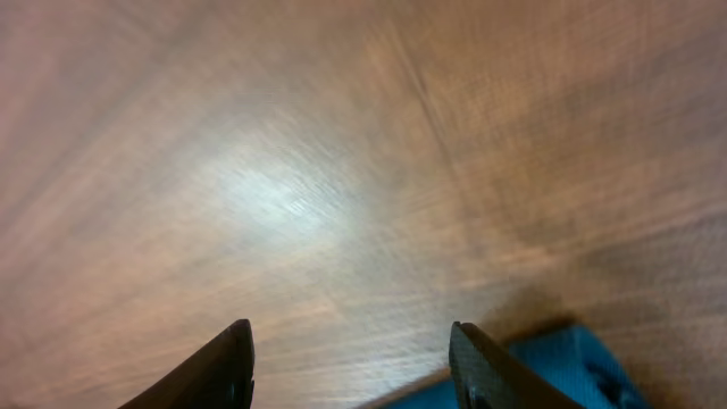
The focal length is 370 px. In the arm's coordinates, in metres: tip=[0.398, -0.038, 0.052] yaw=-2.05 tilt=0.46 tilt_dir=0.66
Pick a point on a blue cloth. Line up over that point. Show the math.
Blue cloth: at (566, 356)
Where the gripper would land: (422, 256)
Offset right in the image ≈ 0.055 m
Offset up in the image ≈ -0.027 m
Image right, in the arm's axes = (cos(yaw), sin(yaw)) = (cos(-2.05), sin(-2.05)) = (-0.461, -0.887)
Image up, in the arm's axes = (-sin(yaw), cos(yaw)) = (0.887, -0.461)
Move = offset right × image right + offset up × image up = 0.055 × (-0.461, -0.887) + (-0.027) × (0.887, -0.461) = (-0.049, -0.036) m
New position = tip + move = (0.398, -0.038) + (-0.049, -0.036) = (0.349, -0.074) m
Distance to move = √((-0.049)² + (-0.036)²) = 0.061 m
Already lined up (within 0.02 m)? 0.061 ≥ 0.02, so no
